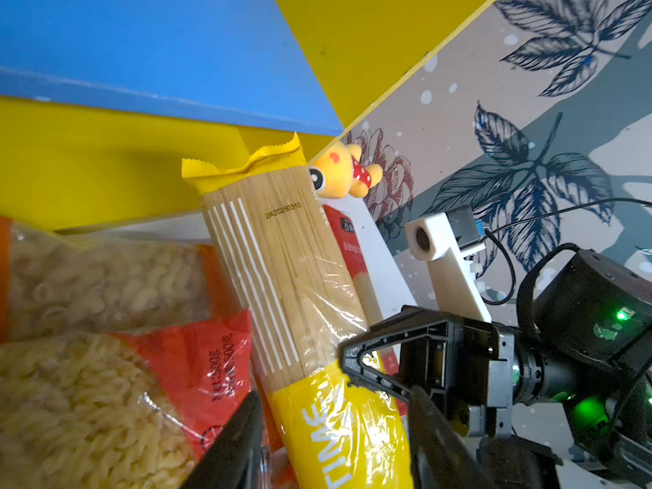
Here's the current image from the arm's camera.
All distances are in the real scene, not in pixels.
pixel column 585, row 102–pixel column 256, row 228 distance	55.8 cm.
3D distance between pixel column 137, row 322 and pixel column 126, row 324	0.6 cm.
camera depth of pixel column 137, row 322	19.2 cm.
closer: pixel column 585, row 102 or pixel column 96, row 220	Pixel column 96, row 220.
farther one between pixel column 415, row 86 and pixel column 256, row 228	Pixel column 415, row 86.
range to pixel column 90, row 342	15.2 cm.
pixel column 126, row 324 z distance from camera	18.8 cm.
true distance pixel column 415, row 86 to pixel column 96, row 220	57.8 cm.
